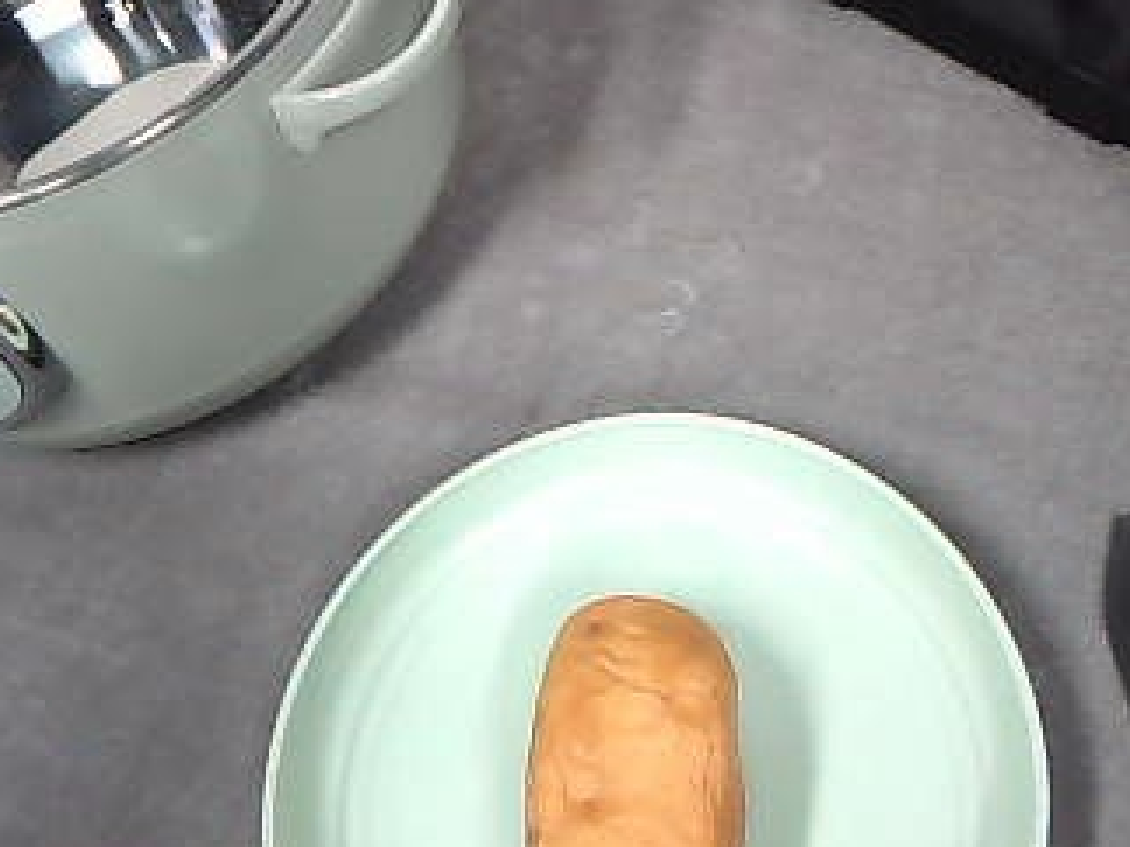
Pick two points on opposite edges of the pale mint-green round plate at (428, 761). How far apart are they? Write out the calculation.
Actual span ≈ 19.8 cm
Edge pixels: (278, 724), (1040, 724)
Span in pixels = 1040 − 278 = 762 px
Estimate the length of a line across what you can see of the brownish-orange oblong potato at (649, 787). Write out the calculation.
Actual span ≈ 5.2 cm
Edge pixels: (526, 787), (743, 787)
Span in pixels = 743 − 526 = 217 px
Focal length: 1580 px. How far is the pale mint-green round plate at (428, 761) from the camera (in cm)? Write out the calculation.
Depth = focal length × actual span ÷ span in pixels = 1580 × 19.8 ÷ 762 = 41.1 cm
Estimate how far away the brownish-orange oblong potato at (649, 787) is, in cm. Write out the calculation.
Depth = focal length × actual span ÷ span in pixels = 1580 × 5.2 ÷ 217 = 37.9 cm
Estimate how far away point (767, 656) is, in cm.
43.4
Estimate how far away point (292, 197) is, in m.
0.471
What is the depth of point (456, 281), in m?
0.548
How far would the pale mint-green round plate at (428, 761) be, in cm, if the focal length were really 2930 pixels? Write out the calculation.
Depth = focal length × actual span ÷ span in pixels = 2930 × 19.8 ÷ 762 = 76.1 cm
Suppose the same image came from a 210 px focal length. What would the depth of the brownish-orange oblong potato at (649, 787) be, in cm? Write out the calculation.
Depth = focal length × actual span ÷ span in pixels = 210 × 5.2 ÷ 217 = 5.0 cm
